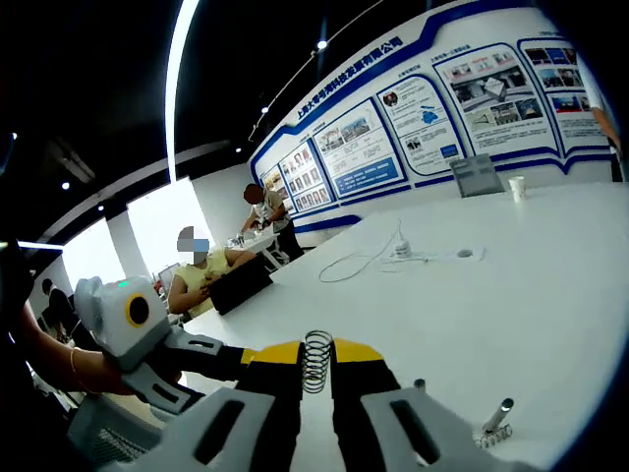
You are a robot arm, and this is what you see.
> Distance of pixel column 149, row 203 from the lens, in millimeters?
Close to 3312mm.
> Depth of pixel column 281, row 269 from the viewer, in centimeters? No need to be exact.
Around 86cm.
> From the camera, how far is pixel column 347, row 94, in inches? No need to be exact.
The depth is 82in.
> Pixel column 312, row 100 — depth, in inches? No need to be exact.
Pixel column 312, row 100 sits about 99in away.
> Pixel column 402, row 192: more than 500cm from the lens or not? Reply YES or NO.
NO.
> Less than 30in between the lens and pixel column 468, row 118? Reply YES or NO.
NO.
